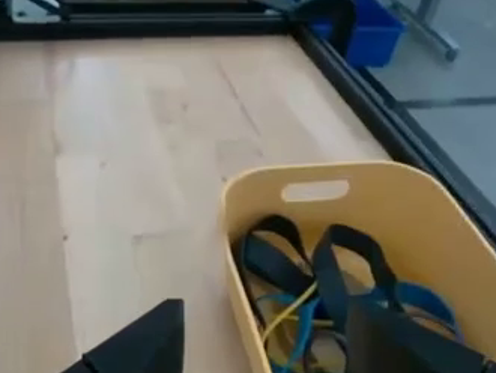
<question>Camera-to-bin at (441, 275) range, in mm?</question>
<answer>I'd say 300 millimeters.</answer>
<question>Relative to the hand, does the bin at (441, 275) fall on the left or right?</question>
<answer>Right, no doubt.</answer>
